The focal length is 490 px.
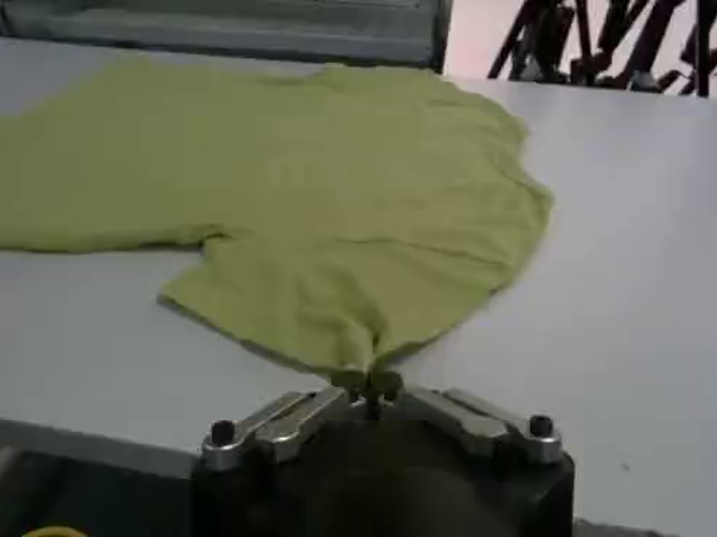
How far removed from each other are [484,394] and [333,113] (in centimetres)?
37.7

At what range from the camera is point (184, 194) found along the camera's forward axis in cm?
36.2

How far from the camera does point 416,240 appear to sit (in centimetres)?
33.1

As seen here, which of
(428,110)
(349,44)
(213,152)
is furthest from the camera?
(349,44)

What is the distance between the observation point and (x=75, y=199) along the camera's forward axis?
0.355 metres

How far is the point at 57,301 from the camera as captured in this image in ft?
0.891

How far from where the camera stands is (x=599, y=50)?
1120 mm

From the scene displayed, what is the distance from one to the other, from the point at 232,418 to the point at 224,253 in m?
0.123

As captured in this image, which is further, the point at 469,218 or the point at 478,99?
the point at 478,99

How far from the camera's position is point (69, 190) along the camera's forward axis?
36.6 cm

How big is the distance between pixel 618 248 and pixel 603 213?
47 mm

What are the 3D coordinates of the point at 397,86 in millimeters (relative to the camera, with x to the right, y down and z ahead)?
(49, -225, 604)

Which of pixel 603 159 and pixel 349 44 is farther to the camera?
pixel 349 44

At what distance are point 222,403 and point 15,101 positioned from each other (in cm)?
49.4

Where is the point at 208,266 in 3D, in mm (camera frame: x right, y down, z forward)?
(-92, -1, 296)

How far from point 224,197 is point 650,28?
3.800 feet

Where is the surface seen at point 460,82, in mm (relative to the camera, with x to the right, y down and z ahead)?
(134, -243, 638)

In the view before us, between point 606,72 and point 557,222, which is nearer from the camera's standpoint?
point 557,222

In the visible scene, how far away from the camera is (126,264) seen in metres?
0.301

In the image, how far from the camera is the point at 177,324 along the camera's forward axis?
10.26 inches

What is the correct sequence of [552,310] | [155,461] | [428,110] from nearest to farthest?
[155,461], [552,310], [428,110]

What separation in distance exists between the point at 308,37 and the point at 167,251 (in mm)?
920

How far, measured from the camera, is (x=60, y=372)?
23.1cm
